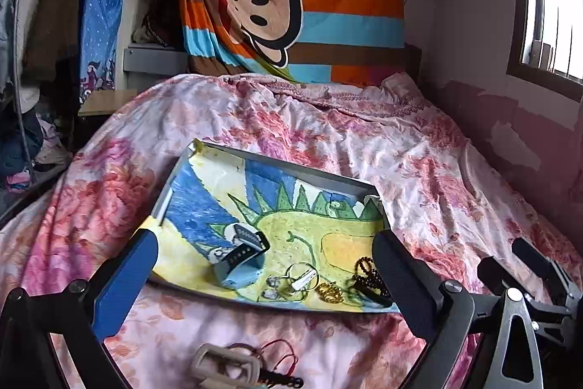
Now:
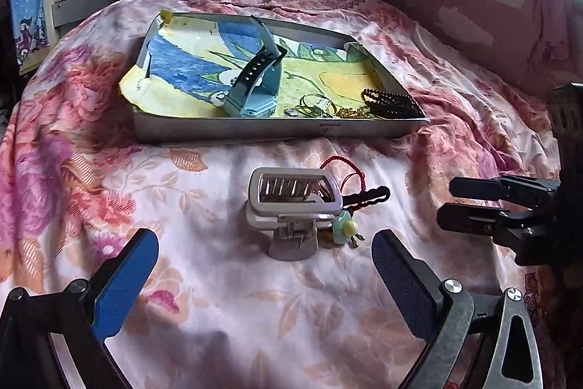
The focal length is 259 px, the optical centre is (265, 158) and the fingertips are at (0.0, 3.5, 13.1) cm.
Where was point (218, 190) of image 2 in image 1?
[184, 338]
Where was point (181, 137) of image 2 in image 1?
[172, 289]
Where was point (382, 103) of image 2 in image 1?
[368, 281]
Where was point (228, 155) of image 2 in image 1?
[203, 312]
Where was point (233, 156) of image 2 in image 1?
[207, 314]
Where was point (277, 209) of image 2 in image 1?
[207, 374]
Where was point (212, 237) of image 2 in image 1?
[169, 367]
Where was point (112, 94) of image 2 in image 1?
[135, 217]
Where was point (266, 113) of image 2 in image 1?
[246, 285]
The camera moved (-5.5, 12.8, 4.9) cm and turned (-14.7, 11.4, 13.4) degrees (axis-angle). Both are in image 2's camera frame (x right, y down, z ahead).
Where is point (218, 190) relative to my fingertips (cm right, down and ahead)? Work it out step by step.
Same point in image 1: (184, 338)
Lens distortion: too large to triangulate
Depth by eye ≈ 19.4 cm
Right of the camera = (x - centre x) * depth / focal length = (218 - 265) * 19.4 / 259 = -3.5 cm
Down from the camera = (y - centre y) * depth / focal length = (190 - 158) * 19.4 / 259 = 2.4 cm
Offset = (right, down, depth) - fingertips = (-3.5, 2.4, 19.4) - (0.0, 3.5, 13.1) = (-3.5, -1.1, 6.3) cm
Between the fingers? no
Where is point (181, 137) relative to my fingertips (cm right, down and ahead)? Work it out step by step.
Same point in image 1: (172, 289)
Lens distortion: too large to triangulate
Depth by eye ≈ 21.6 cm
Right of the camera ≈ -7.3 cm
Down from the camera ≈ -1.8 cm
Offset = (right, down, depth) - fingertips = (-7.3, -1.8, 21.6) - (0.0, 3.5, 13.1) = (-7.3, -5.3, 8.5) cm
Between the fingers? no
